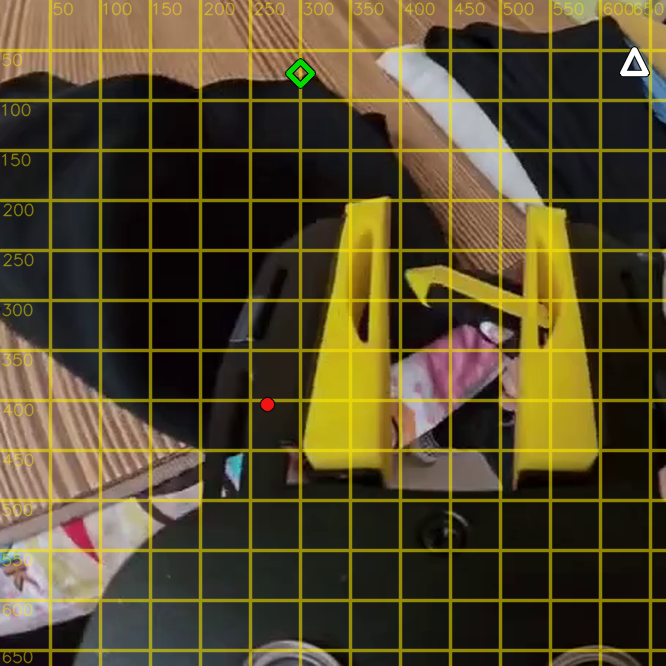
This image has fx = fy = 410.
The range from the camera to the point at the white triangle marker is 35.8 cm.
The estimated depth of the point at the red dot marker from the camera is 8.1 cm.
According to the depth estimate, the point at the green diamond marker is 43.3 cm from the camera.
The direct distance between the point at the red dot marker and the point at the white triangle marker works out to 60.6 cm.
